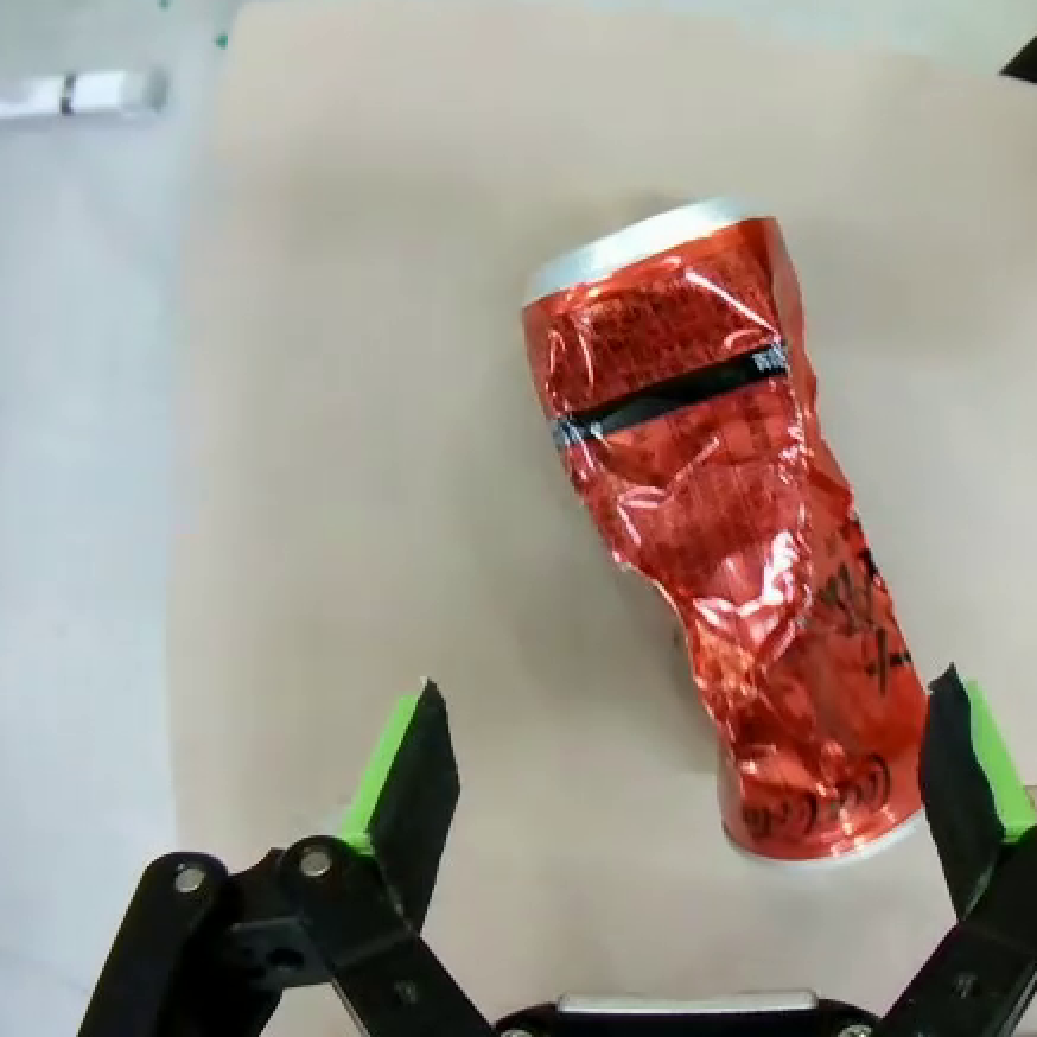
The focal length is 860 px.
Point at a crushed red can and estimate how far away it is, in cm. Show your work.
Position in the image: (665, 331)
Endpoints: (637, 571), (852, 504)
Size in pixels = sqrt((852 - 637)**2 + (571 - 504)**2) = 225 px
Real size ~ 4.1 cm
Distance from the camera = focal length * real size / size in pixels = 860 * 4.1 / 225 = 15.7 cm
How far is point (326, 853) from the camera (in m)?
0.095
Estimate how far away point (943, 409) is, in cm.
19.2
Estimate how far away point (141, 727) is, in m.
1.082
